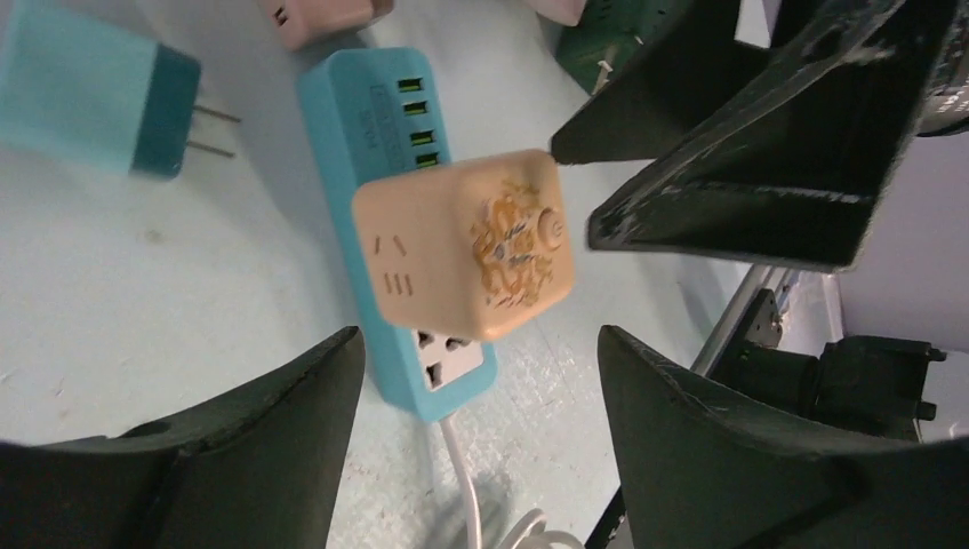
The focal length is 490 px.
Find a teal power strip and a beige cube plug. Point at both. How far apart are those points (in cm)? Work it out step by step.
Teal power strip: at (368, 94), depth ≈ 19.1 cm
Beige cube plug: at (462, 233), depth ≈ 14.8 cm
Gap across the image ≈ 7.0 cm
Depth gap = 19.1 − 14.8 = 4.3 cm
Total distance = √(gap across the image² + depth gap²) = √(7.0² + 4.3²) = 8.2 cm
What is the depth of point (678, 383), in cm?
9.6
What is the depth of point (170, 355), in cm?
17.9
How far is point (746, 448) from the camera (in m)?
0.064
